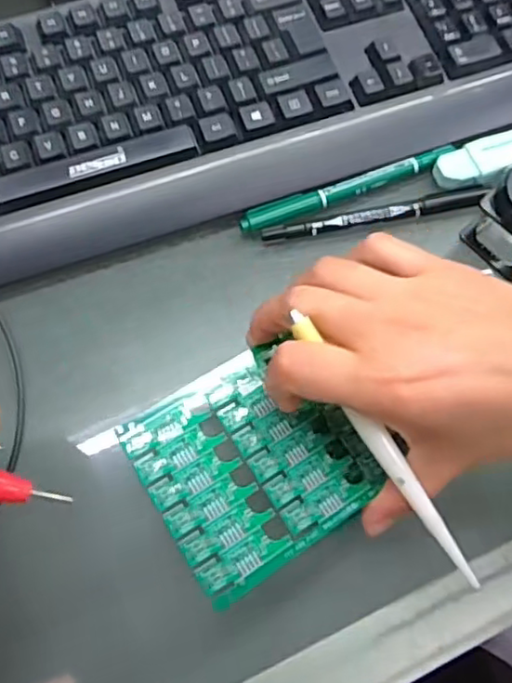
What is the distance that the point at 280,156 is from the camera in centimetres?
35.3

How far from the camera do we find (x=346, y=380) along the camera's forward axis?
0.795ft

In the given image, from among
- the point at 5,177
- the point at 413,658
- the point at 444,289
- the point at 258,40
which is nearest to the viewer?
the point at 444,289

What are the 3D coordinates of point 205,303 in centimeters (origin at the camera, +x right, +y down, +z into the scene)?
(-2.8, -2.2, 34.0)

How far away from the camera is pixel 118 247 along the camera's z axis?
35.0 cm

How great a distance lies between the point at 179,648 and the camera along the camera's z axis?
0.289 metres

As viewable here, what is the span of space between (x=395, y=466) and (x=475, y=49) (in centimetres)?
26.3

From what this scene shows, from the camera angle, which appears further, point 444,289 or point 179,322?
point 179,322

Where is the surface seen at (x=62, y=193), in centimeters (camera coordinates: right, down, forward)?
(-10.6, -8.1, 33.2)

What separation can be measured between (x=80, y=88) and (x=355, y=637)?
31.8 centimetres

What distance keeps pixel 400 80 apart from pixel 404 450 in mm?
223

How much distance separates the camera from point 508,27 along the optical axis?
0.377m

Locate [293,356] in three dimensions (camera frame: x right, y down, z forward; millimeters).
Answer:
(15, 5, 251)

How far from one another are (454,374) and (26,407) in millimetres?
206

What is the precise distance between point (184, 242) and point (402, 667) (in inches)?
9.29

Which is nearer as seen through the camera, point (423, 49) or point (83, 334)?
point (83, 334)

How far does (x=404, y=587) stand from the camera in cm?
30.5

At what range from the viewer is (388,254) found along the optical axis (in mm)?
272

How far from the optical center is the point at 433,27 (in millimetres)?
374

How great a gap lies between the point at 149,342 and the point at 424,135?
20.5 centimetres

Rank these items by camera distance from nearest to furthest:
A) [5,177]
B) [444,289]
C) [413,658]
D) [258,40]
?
[444,289], [413,658], [5,177], [258,40]

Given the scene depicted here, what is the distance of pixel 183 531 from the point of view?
26.8cm

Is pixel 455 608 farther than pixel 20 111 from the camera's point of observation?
No
